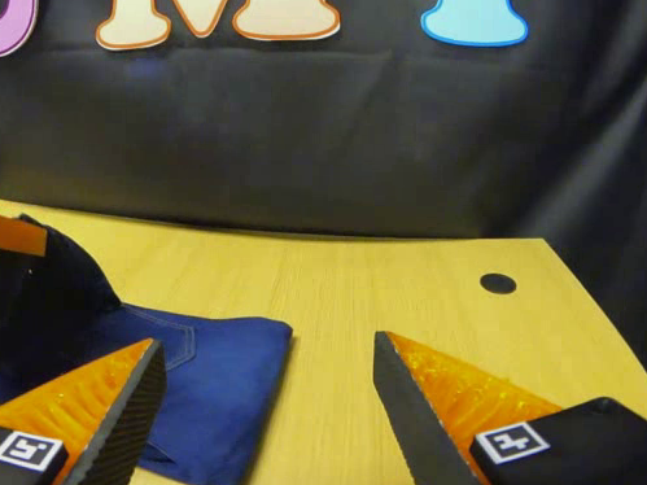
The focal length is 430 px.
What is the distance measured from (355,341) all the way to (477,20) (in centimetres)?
49.3

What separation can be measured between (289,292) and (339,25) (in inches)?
16.07

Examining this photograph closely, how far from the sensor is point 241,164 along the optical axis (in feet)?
1.971

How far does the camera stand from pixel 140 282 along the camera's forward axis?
0.531 meters

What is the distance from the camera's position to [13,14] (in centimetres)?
42.7

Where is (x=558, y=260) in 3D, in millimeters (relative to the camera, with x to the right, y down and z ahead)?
(376, 50, 590)

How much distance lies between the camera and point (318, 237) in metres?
0.663

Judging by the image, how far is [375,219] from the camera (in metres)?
0.650

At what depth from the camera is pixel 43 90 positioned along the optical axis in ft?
1.717

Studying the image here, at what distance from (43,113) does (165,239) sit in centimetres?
32.9

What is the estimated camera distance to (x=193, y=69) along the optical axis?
0.512m

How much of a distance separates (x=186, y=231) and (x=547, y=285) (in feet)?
1.878

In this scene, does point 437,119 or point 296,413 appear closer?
point 296,413

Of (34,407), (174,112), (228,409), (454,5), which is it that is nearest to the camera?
(34,407)

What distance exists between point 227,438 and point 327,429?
9.4cm

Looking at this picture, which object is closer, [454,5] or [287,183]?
[454,5]

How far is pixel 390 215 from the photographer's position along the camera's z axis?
64.6 cm

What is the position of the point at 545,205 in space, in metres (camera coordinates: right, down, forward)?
(0.375, -0.052, 0.626)

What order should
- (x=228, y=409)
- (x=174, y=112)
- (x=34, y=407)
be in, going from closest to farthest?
1. (x=34, y=407)
2. (x=228, y=409)
3. (x=174, y=112)

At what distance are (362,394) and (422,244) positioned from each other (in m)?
0.333

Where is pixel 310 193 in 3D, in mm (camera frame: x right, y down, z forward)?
(-19, -84, 627)

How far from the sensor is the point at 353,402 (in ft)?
1.234

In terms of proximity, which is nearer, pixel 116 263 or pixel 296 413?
pixel 296 413
